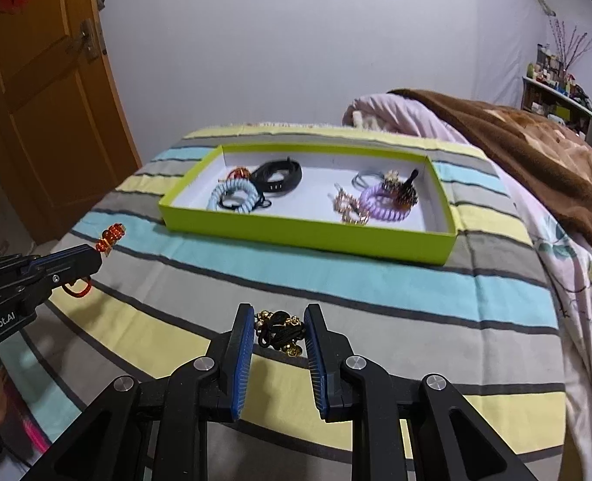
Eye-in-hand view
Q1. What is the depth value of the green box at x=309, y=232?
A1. I'd estimate 21.3cm.

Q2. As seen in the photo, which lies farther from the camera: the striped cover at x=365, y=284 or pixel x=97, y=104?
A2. Looks like pixel x=97, y=104.

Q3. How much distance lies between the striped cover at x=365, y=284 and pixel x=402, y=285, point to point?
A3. I get 2.9cm.

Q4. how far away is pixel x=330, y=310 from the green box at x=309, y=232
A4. I'd say 6.4cm.

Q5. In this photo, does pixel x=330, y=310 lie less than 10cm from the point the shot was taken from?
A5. No.

